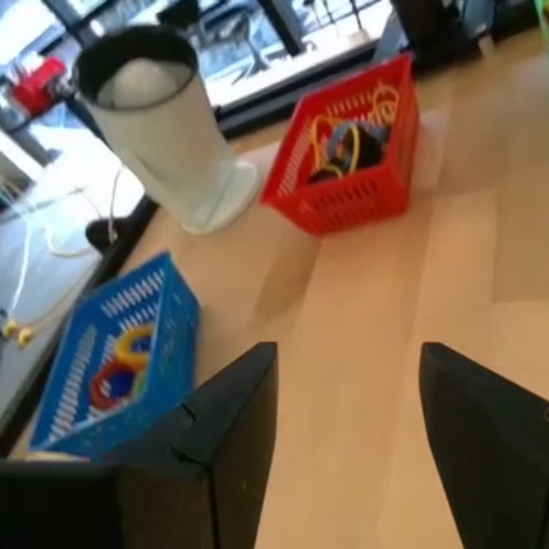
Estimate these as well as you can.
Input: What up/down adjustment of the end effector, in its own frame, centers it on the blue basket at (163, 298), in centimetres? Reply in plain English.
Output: Move the gripper 8.8 cm down.
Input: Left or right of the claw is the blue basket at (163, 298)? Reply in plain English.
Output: That's left.
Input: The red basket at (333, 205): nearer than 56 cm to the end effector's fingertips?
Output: Yes
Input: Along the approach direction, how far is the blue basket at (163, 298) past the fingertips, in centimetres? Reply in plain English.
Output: About 25.5 cm.
